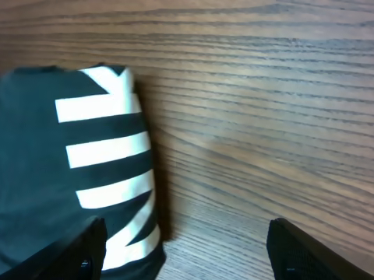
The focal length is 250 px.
Query: Depth estimate for the shirt located at [41, 171], please. Give it in millimeters.
Result: Around 203 millimetres.
Query: The spot at pixel [111, 145] — depth in millimeters?
Result: It's 191 millimetres away.
Query: From the camera's point of view, is the spot at pixel [325, 57] or the spot at pixel [118, 30] farther away?
Result: Farther: the spot at pixel [118, 30]
Query: Check which of the spot at pixel [254, 64] and the spot at pixel [77, 55] is farther from the camera.
Result: Probably the spot at pixel [77, 55].
Query: Give me the direct distance from the shirt located at [41, 171] to the spot at pixel [118, 30]. Give it in millimeters.
Result: I get 141 millimetres.
